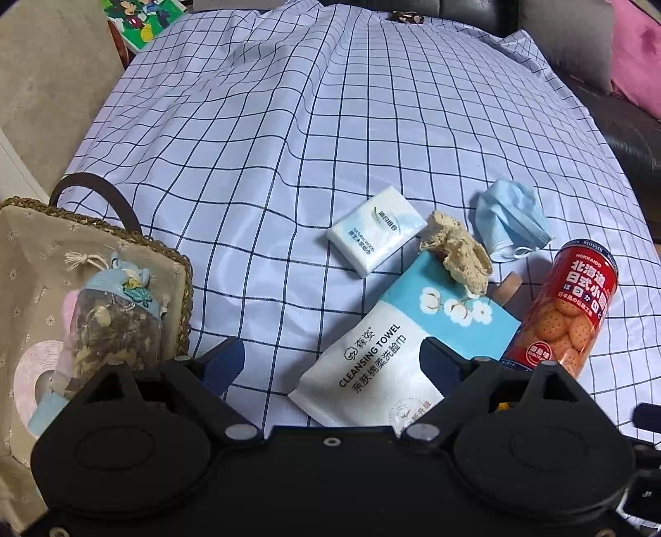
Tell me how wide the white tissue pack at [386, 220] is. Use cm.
4.9 cm.
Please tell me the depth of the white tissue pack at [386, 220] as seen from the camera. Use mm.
258 mm.
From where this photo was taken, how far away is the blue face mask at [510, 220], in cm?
26.1 cm.
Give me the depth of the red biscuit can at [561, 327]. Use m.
0.180 m.
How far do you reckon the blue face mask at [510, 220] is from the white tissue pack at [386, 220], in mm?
126 mm.
